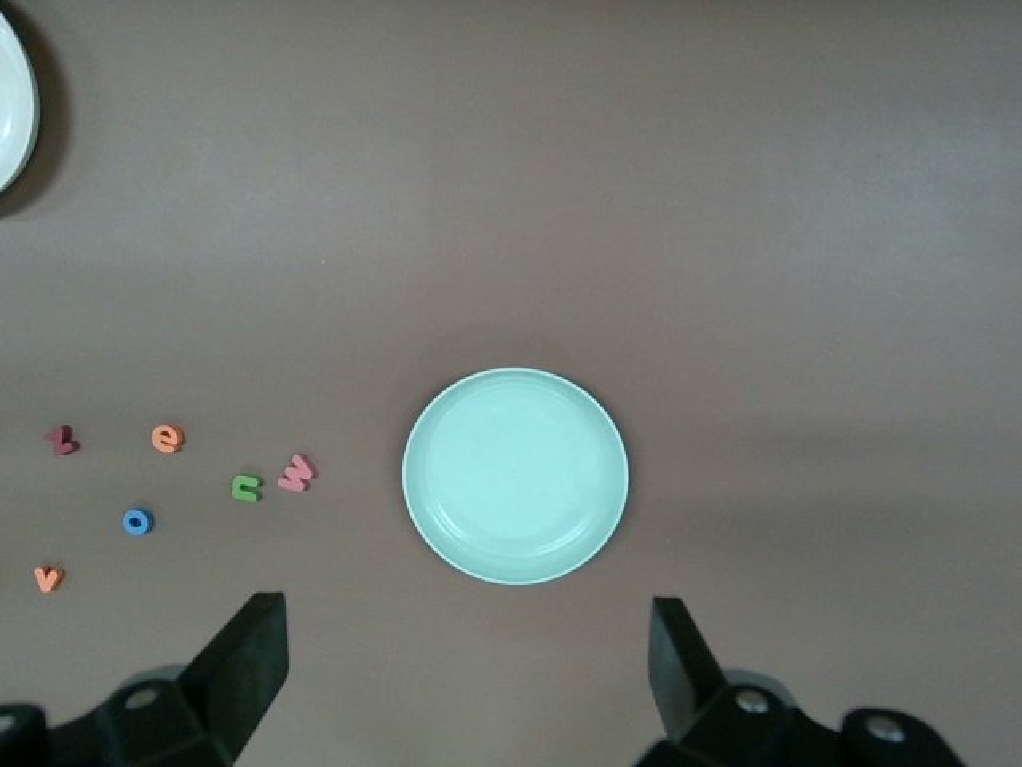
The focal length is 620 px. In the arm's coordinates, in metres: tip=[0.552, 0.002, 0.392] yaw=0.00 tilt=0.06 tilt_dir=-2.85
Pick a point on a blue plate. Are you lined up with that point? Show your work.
Blue plate: pixel (516, 462)
Going straight down, the gripper lands at: (523, 395)
Offset right in the image ≈ -0.007 m
Offset up in the image ≈ -0.063 m
Image right, in the arm's axes = (cos(yaw), sin(yaw)) = (cos(0.00), sin(0.00)) = (1.000, 0.000)
Image up, in the arm's axes = (-sin(yaw), cos(yaw)) = (0.000, 1.000)
Move = offset right * image right + offset up * image up = -0.007 * (1.000, 0.000) + (-0.063) * (0.000, 1.000) = (-0.007, -0.063) m
Target = tip + move = (0.552, 0.002) + (-0.007, -0.063) = (0.545, -0.061) m
Distance to move = sqrt((-0.007)^2 + (-0.063)^2) = 0.063 m
Lined up (within 0.02 m)? 0.063 >= 0.02, so no
